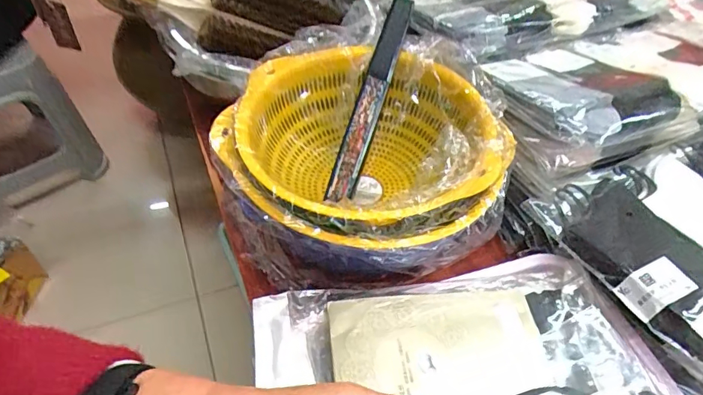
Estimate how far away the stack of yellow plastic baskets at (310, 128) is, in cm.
50.1
